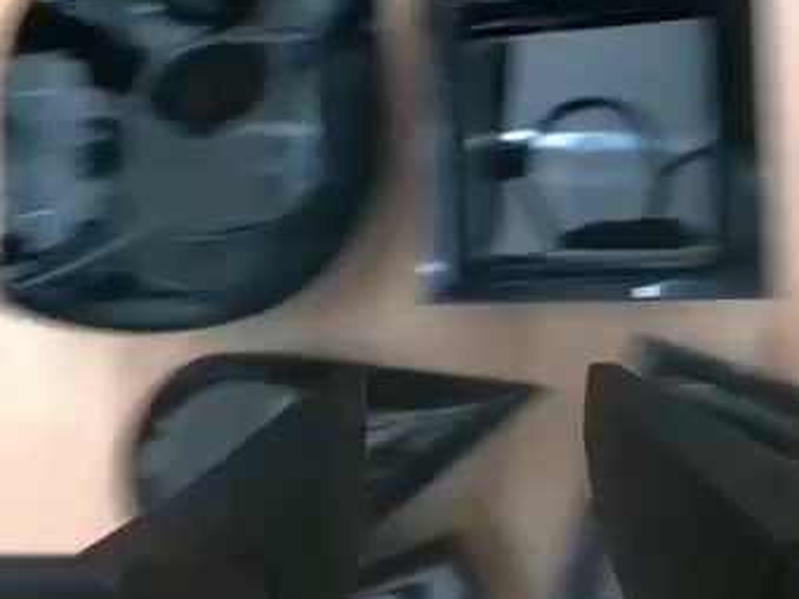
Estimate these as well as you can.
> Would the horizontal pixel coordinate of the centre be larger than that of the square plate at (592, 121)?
no
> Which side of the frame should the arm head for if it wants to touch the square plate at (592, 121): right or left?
right
